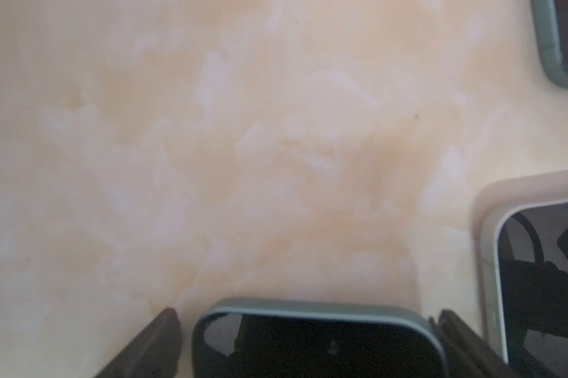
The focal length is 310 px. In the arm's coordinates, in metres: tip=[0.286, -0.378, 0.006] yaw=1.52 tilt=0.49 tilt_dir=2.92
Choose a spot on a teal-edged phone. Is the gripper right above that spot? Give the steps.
Teal-edged phone: at (293, 364)
Going straight down, the gripper lands at: (301, 330)
Offset right in the image: about -0.003 m
Offset up in the image: about -0.005 m
Image right, in the arm's axes = (cos(yaw), sin(yaw)) = (cos(1.52), sin(1.52)) = (0.051, 0.999)
Image up, in the arm's axes = (-sin(yaw), cos(yaw)) = (-0.999, 0.051)
Move = offset right * image right + offset up * image up = -0.003 * (0.051, 0.999) + (-0.005) * (-0.999, 0.051) = (0.005, -0.003) m
New position = tip + move = (0.286, -0.378) + (0.005, -0.003) = (0.291, -0.381) m
Length of the move = sqrt(0.005^2 + (-0.003)^2) = 0.006 m
Lined up (within 0.02 m)? 0.006 < 0.02, so yes
